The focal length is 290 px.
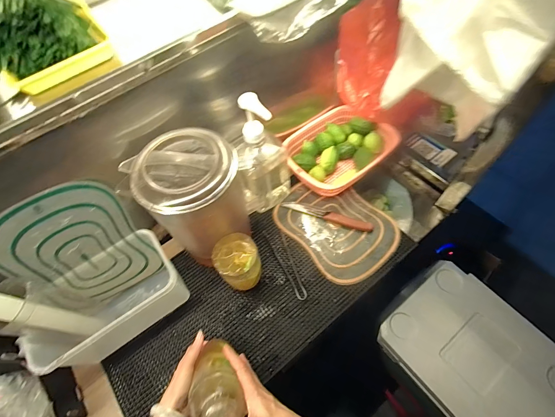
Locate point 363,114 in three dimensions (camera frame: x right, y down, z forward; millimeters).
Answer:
(223, -243, 755)

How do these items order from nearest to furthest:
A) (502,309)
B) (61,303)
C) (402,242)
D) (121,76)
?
(121,76) → (61,303) → (402,242) → (502,309)

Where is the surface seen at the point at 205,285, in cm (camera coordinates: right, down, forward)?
(-16.1, 17.1, 65.2)

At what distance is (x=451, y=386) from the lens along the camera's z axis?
689 mm

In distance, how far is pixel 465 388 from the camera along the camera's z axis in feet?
2.244

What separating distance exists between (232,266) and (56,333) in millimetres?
333

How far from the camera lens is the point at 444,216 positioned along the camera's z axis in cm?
70.9

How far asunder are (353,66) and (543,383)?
0.895 m

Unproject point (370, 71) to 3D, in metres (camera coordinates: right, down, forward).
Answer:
(0.267, -0.392, 0.840)

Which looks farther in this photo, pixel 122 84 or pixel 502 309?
pixel 502 309

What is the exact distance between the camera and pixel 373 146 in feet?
2.545

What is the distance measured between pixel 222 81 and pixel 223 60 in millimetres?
45

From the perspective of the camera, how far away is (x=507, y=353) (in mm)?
714

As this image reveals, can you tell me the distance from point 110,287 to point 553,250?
7.760 ft

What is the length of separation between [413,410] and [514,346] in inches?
25.01

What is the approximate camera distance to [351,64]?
0.787 metres

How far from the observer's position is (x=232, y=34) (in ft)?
1.704

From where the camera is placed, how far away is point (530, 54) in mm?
356

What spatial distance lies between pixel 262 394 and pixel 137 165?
15.55 inches

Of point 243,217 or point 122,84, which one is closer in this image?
point 122,84

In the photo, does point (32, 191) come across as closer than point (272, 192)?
Yes

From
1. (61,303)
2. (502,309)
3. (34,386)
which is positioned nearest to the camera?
(34,386)

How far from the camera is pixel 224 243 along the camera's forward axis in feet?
1.842
